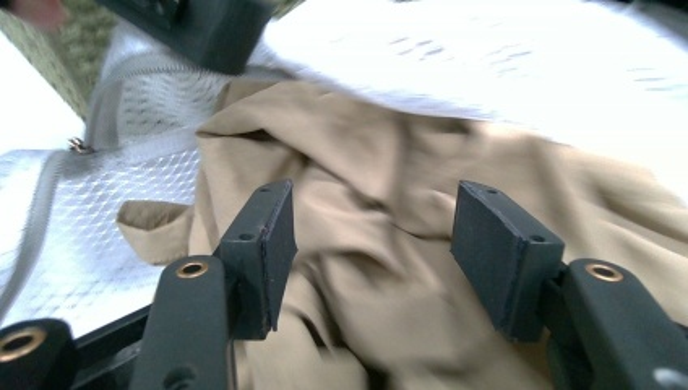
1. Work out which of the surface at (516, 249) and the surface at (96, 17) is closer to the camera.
The surface at (516, 249).
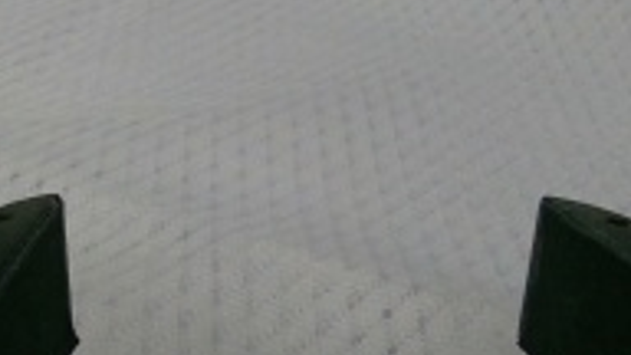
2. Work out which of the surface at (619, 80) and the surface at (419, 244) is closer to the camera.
The surface at (419, 244).
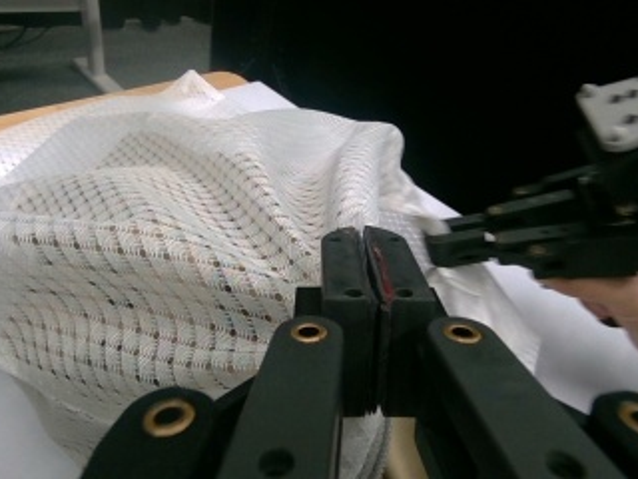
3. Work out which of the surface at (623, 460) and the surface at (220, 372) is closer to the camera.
The surface at (623, 460).
